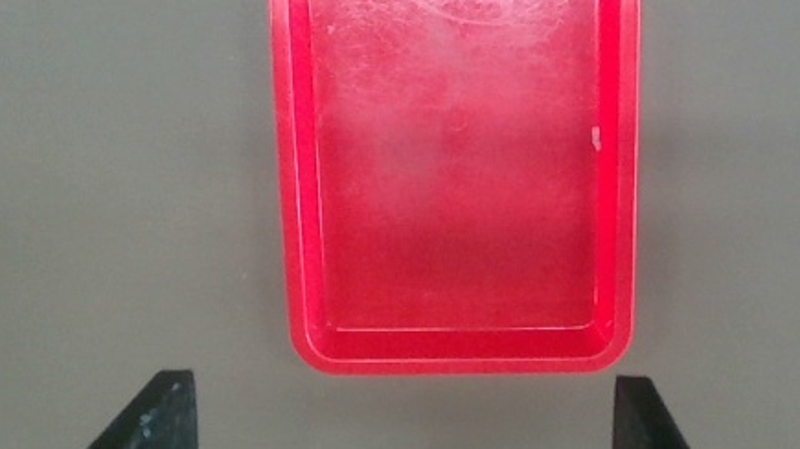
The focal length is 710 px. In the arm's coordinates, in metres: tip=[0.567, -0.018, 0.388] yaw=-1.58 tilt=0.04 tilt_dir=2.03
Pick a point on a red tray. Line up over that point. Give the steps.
Red tray: pixel (457, 339)
Going straight down, the gripper lands at: (456, 141)
Gap right in the picture ~ -0.001 m
Gap up in the picture ~ -0.159 m
Picture right, in the arm's axes = (cos(yaw), sin(yaw)) = (cos(-1.58), sin(-1.58)) = (-0.009, -1.000)
Picture up, in the arm's axes = (-sin(yaw), cos(yaw)) = (1.000, -0.009)
Move = gap right * picture right + gap up * picture up = -0.001 * (-0.009, -1.000) + (-0.159) * (1.000, -0.009) = (-0.159, 0.002) m
Target = tip + move = (0.567, -0.018) + (-0.159, 0.002) = (0.408, -0.016) m
Length of the move = sqrt((-0.159)**2 + 0.002**2) = 0.159 m
Lined up to begin with (within 0.02 m)? 0.159 >= 0.02, so no
